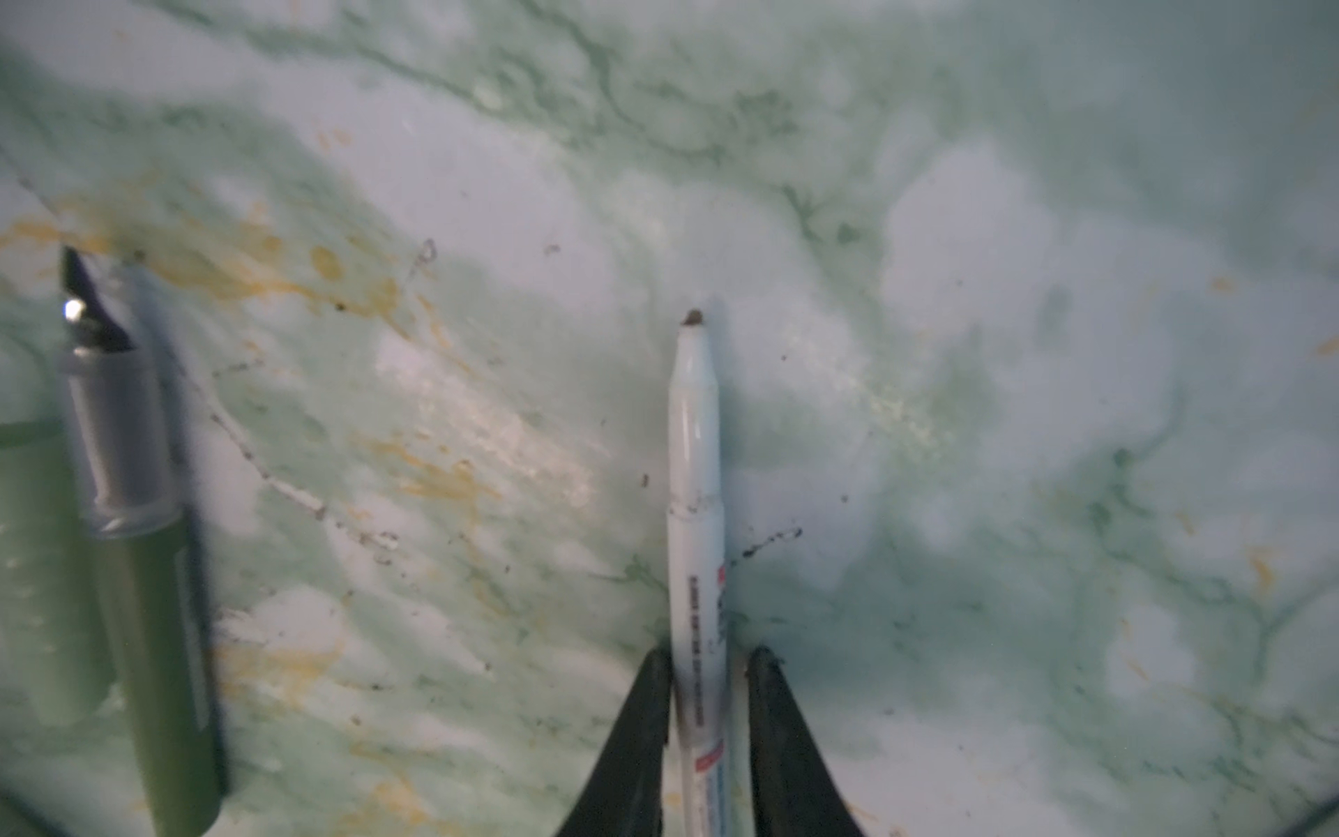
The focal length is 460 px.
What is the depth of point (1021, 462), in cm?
8.2
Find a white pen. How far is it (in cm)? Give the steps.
Location: (694, 518)
Edge pixels: (668, 574), (725, 572)
Apparent span = √((725 - 668)² + (574 - 572)²) = 57 px
True span ≈ 1.0 cm
Distance = focal length · true span / apparent span = 460 · 1.0 / 57 = 8.1 cm
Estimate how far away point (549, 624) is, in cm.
9.5
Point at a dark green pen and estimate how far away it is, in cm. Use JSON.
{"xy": [169, 745], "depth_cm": 9.7}
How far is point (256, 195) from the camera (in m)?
0.073
